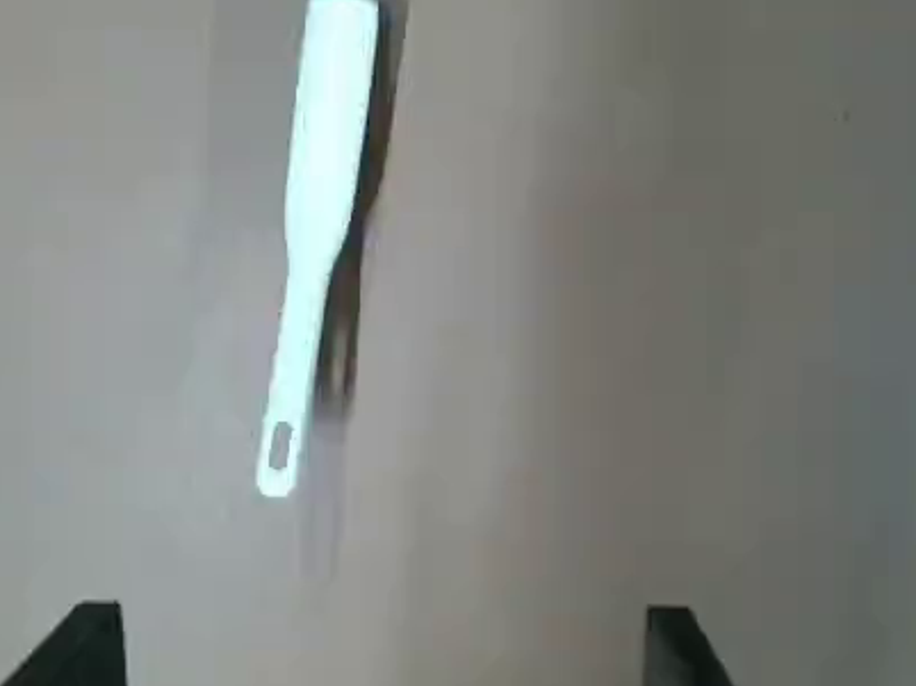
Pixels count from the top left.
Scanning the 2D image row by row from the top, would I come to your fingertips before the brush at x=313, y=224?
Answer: no
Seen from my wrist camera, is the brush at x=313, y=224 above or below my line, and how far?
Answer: up: 6.8cm
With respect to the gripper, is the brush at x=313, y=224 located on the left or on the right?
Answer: left
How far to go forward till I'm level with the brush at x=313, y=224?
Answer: 33.5cm
